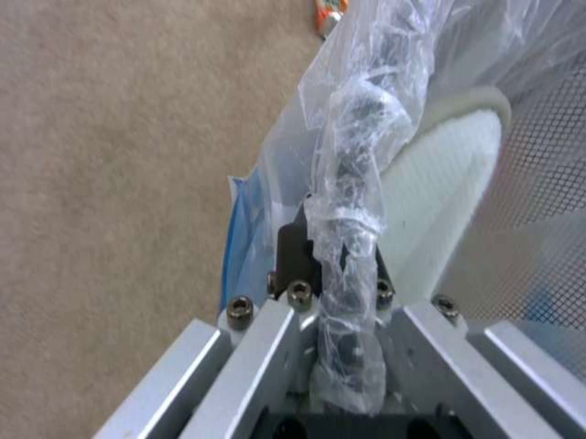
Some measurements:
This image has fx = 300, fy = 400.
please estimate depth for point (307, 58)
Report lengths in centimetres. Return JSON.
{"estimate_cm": 49.8}
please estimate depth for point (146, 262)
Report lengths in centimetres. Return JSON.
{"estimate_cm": 33.2}
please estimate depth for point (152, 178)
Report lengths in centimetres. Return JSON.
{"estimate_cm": 35.5}
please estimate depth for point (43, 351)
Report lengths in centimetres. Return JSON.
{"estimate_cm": 27.9}
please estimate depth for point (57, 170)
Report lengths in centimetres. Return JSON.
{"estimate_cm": 31.8}
